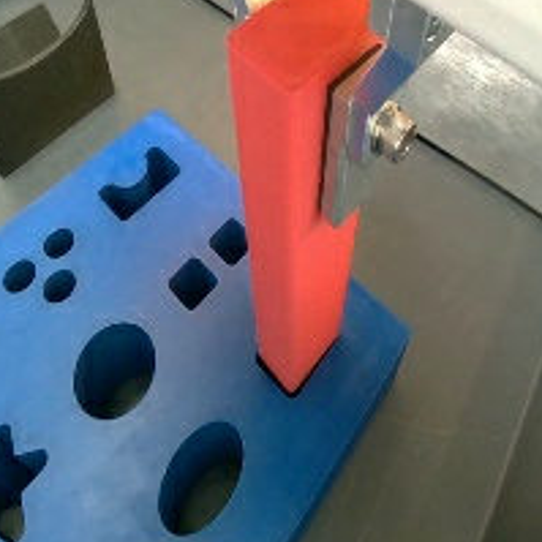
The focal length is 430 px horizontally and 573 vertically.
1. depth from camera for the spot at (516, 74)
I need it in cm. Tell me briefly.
Looks like 34.8 centimetres.
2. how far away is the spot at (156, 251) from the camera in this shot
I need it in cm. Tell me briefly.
About 26.8 centimetres.
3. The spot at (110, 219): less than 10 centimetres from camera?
No.
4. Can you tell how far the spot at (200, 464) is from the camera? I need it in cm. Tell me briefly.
The camera is 24.2 centimetres from the spot at (200, 464).
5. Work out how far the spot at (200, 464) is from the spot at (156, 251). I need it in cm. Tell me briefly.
Around 9.9 centimetres.
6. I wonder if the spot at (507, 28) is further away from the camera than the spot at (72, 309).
No.
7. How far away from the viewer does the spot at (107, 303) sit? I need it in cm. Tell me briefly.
The spot at (107, 303) sits about 25.0 centimetres away.
